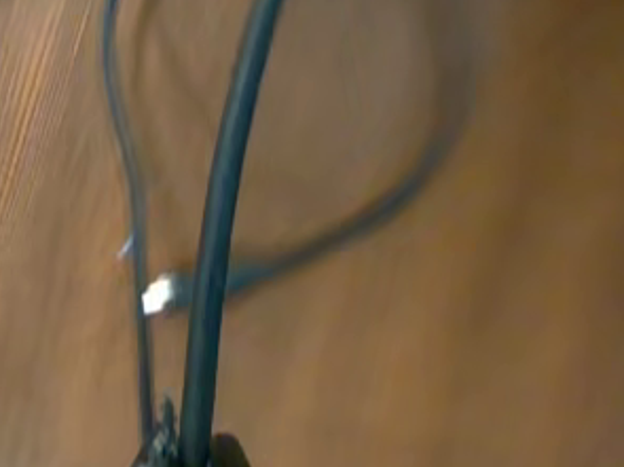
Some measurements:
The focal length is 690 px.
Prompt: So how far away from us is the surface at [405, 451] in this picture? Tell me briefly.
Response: Relative to the camera, the surface at [405, 451] sits at a depth of 27.1 cm.

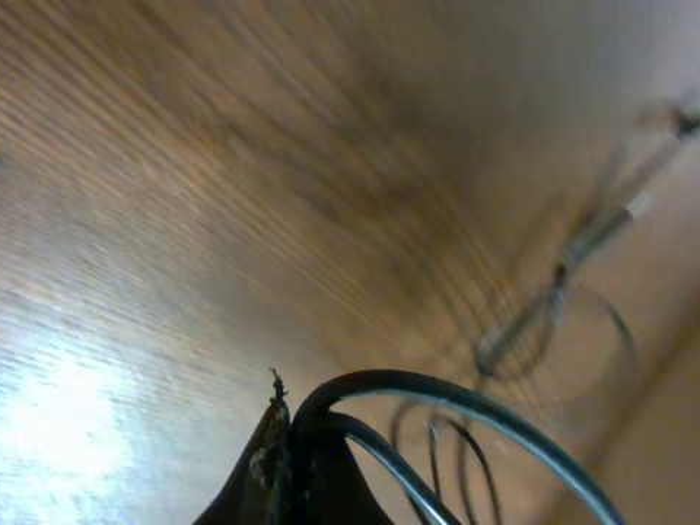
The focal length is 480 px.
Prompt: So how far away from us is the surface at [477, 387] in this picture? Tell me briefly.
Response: Relative to the camera, the surface at [477, 387] sits at a depth of 29.4 cm.

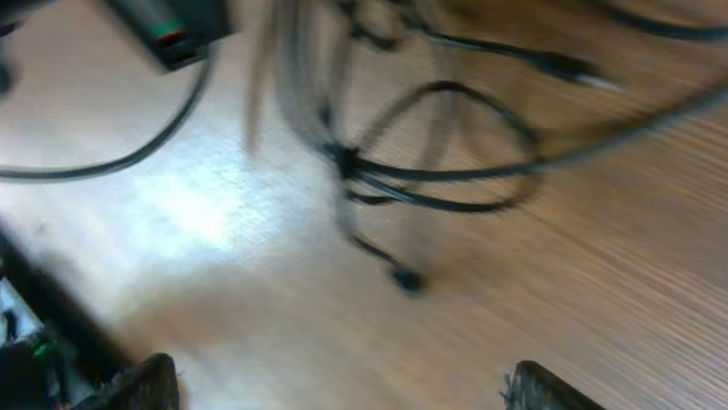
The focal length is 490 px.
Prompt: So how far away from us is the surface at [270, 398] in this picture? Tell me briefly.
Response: Relative to the camera, the surface at [270, 398] sits at a depth of 27.9 cm.

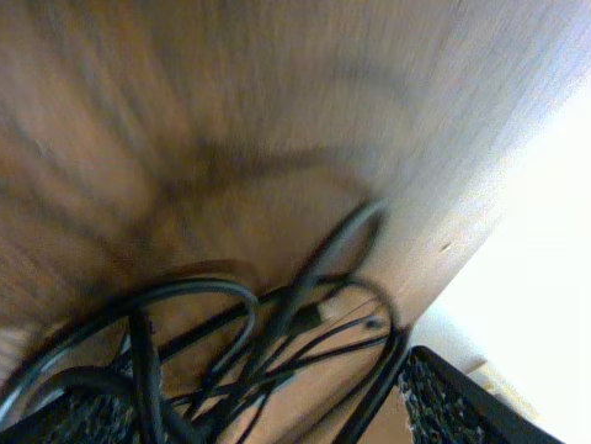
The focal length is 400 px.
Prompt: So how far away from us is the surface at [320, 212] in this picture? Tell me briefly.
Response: Relative to the camera, the surface at [320, 212] sits at a depth of 11.9 cm.

